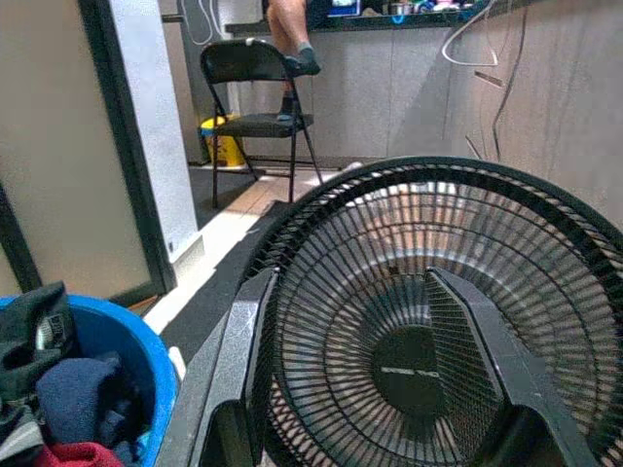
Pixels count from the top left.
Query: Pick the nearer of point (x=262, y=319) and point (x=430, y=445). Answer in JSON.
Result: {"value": "point (x=262, y=319)"}
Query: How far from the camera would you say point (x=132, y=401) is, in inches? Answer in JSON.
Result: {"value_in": 12.1}
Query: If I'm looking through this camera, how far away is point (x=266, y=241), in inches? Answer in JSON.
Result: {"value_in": 13.4}
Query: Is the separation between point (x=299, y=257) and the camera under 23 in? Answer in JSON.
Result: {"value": true}
